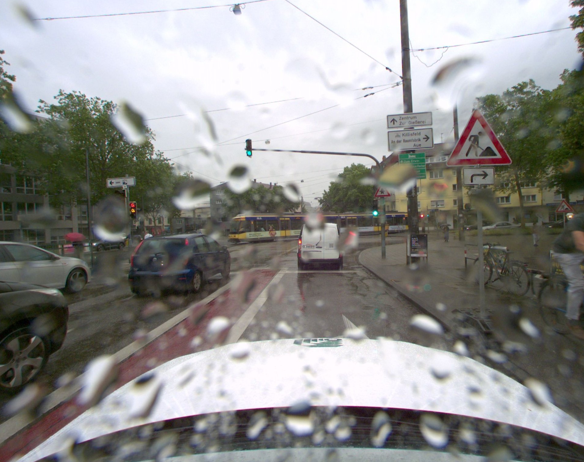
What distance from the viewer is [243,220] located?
3225cm

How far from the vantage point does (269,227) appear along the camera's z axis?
112 feet

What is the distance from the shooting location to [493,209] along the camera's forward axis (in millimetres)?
49872

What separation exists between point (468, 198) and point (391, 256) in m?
45.7

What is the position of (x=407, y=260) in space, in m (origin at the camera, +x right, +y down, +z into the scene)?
(4.81, 1.21, 11.86)

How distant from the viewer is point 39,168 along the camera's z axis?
125 feet

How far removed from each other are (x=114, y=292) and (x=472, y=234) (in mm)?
34564

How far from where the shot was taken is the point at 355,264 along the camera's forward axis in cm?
1228

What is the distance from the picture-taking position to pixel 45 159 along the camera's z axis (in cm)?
3678

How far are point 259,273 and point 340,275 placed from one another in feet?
9.11

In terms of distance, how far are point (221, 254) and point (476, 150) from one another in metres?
7.43

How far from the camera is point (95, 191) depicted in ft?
151

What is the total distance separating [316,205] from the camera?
1083cm

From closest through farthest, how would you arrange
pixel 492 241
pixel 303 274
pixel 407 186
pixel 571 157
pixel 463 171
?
pixel 463 171 < pixel 492 241 < pixel 303 274 < pixel 407 186 < pixel 571 157

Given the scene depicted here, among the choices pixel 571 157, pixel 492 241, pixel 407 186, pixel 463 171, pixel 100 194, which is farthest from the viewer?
pixel 100 194

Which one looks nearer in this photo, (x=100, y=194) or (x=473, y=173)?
(x=473, y=173)

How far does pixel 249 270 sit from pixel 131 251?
14.5 ft

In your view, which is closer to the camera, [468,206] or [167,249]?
[167,249]

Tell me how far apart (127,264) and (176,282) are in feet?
3.92

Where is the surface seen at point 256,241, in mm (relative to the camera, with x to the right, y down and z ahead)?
(-3764, 1081, 33335)

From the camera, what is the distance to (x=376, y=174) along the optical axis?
11742 mm

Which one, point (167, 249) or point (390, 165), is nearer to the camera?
point (167, 249)

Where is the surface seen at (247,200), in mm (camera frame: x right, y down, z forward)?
(-11384, -7982, 78513)
